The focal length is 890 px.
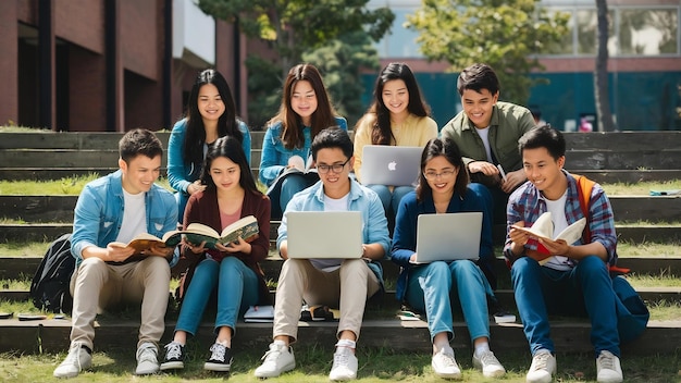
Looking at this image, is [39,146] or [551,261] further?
[39,146]

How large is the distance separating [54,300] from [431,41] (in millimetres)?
18881

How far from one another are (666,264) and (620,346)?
1145 millimetres

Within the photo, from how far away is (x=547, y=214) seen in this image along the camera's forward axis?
14.2 ft

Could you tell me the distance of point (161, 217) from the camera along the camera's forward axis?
4.87 metres

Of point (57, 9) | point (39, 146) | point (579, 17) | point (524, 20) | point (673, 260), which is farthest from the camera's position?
point (579, 17)

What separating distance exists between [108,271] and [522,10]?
20.2m

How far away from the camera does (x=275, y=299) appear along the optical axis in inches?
193

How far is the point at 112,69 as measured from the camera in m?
17.1

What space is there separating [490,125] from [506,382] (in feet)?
6.46

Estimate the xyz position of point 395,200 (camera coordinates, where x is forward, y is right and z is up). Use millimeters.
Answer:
(5371, 333, -56)

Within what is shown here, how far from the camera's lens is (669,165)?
7816 mm

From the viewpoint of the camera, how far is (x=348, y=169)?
4.91 metres

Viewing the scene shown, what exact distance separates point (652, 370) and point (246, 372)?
78.9 inches

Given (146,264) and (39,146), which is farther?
(39,146)

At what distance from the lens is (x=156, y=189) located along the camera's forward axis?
16.2 feet

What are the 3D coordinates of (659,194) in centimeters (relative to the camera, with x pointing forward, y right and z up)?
(653, 235, -2)

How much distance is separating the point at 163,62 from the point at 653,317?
57.7ft

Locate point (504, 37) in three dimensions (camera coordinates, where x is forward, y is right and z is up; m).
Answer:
(22.70, 4.19, 3.94)

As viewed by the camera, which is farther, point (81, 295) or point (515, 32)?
point (515, 32)

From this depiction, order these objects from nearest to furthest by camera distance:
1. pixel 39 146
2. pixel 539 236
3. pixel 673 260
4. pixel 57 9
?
pixel 539 236, pixel 673 260, pixel 39 146, pixel 57 9

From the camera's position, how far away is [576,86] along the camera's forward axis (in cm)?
3048

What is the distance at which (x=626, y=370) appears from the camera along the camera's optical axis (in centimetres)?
438
